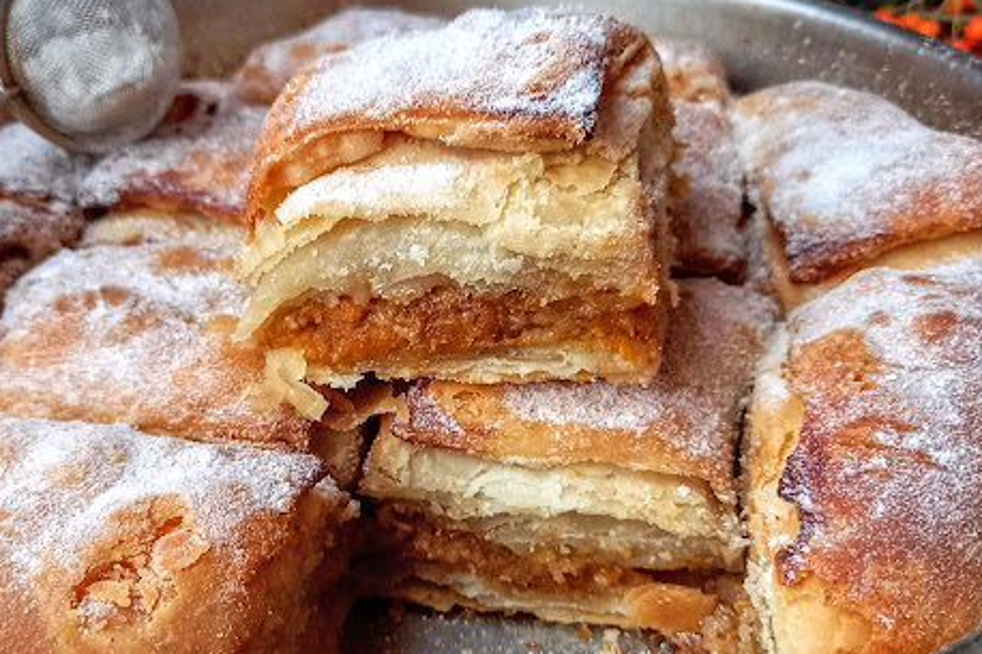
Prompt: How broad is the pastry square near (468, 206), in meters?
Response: Approximately 0.093 metres.

